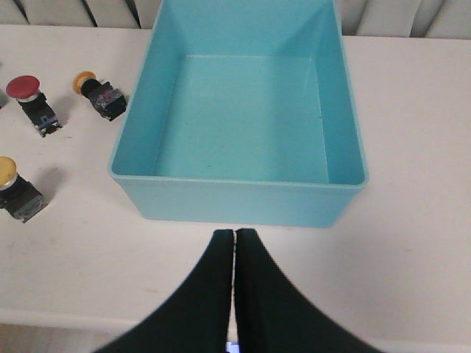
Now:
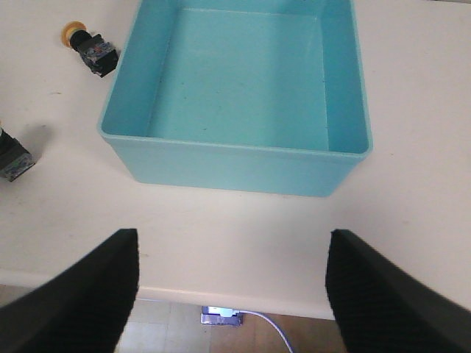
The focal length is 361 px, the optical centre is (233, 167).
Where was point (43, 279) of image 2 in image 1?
[54, 318]
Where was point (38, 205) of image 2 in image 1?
[50, 245]
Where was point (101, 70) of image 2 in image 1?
[110, 114]
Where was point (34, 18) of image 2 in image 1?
[48, 68]
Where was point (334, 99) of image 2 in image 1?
[331, 134]
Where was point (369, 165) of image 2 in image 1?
[369, 196]
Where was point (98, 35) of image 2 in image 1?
[108, 83]
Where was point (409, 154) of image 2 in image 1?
[407, 183]
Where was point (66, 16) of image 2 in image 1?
[78, 65]
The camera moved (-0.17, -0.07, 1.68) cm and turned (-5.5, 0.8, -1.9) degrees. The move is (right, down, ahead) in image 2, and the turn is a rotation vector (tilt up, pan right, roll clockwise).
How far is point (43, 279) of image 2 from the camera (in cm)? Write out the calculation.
Match in image 1: (54, 318)
Lens distortion: small
Corrected for the turn = (54, 318) rotated by (5.5, -0.8, 1.9) degrees = (50, 274)
Disparity in x = 50 - 43 = 7 px, too small to triangulate
Depth ≈ 35.3 cm
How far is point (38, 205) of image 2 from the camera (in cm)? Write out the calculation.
Match in image 1: (50, 245)
Lens distortion: small
Corrected for the turn = (50, 245) rotated by (5.5, -0.8, 1.9) degrees = (45, 204)
Disparity in x = 45 - 38 = 7 px, too small to triangulate
Depth ≈ 38.8 cm
